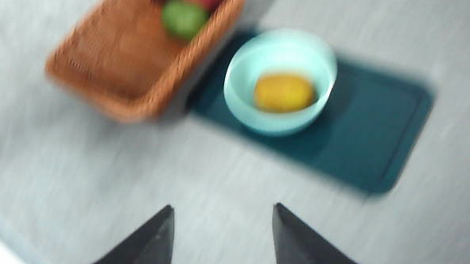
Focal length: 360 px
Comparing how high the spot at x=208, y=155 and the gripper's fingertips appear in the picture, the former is higher.
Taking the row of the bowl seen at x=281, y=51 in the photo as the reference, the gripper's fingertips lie below it.
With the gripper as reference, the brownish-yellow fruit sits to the right.
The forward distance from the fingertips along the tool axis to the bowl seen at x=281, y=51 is 33.4 centimetres.
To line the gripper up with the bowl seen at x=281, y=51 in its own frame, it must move 0.4 centimetres up.
